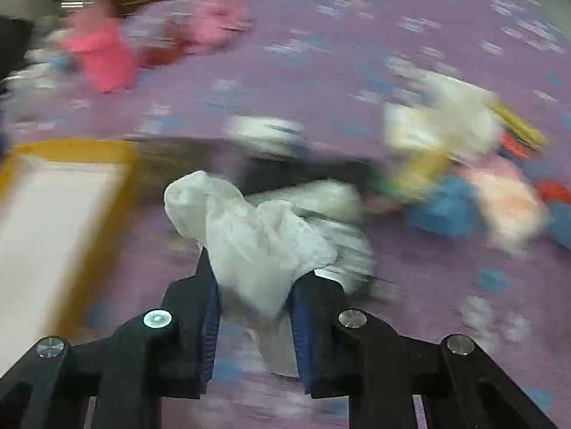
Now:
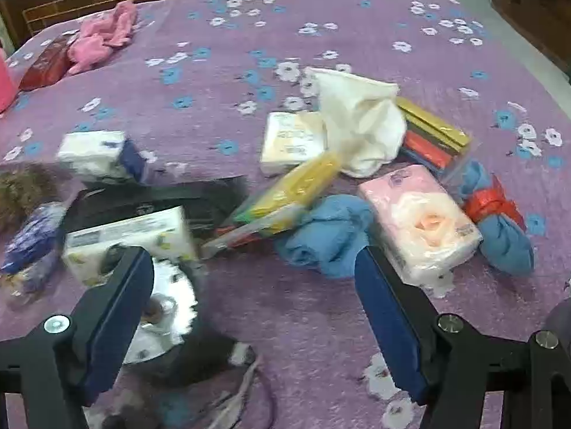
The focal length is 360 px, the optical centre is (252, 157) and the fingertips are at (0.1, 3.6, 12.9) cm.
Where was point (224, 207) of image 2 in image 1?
[365, 181]
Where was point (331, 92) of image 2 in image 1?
[439, 94]
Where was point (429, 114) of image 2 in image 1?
[514, 115]
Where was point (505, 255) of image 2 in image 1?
[565, 235]
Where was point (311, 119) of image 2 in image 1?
[422, 113]
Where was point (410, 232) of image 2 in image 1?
[501, 210]
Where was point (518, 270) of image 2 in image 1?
out of view
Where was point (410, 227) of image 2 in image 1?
[501, 206]
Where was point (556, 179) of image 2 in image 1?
out of view
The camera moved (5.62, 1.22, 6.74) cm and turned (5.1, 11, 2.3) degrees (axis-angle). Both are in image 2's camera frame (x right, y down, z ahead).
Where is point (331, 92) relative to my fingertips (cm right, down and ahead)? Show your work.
In image 1: (439, 94)
Lens distortion: too large to triangulate
Depth by eye: about 26.0 cm
Right of the camera: about 5.9 cm
Down from the camera: about -4.8 cm
Offset = (right, down, depth) - fingertips = (5.9, -4.8, 26.0) - (0.1, 3.6, 12.9) = (5.8, -8.4, 13.1) cm
Would the fingertips close on that exact spot? no
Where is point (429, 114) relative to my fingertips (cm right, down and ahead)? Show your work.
In image 1: (514, 115)
Lens distortion: too large to triangulate
Depth by eye: about 27.9 cm
Right of the camera: about 15.1 cm
Down from the camera: about -3.7 cm
Offset = (right, down, depth) - fingertips = (15.1, -3.7, 27.9) - (0.1, 3.6, 12.9) = (15.0, -7.3, 15.0) cm
Would the fingertips close on that exact spot? no
